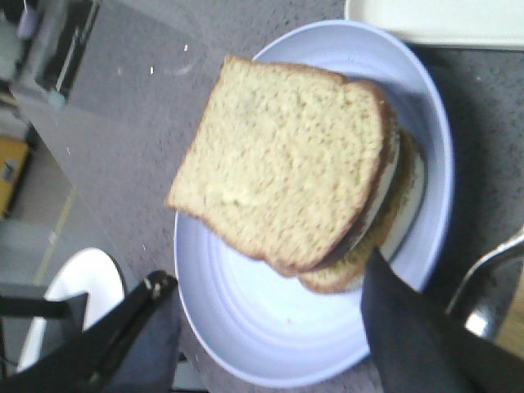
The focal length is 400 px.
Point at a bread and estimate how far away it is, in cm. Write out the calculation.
Position in the image: (293, 151)
Edge pixels: (250, 256), (328, 71)
Apparent span = √((328 - 250)² + (256 - 71)²) = 201 px
True span ≈ 10.1 cm
Depth = focal length × true span / apparent span = 400 × 10.1 / 201 = 20.1 cm
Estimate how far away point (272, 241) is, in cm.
19.9
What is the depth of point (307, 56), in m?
0.265
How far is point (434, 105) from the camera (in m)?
0.180
